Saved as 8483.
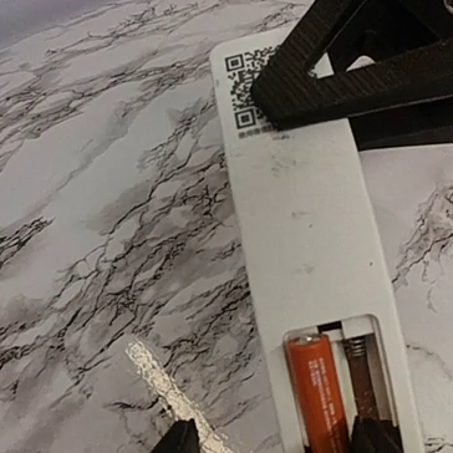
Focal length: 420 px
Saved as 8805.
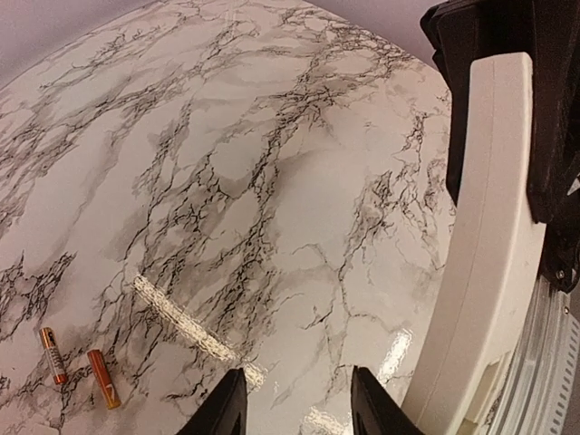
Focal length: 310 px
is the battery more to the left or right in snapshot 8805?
Left.
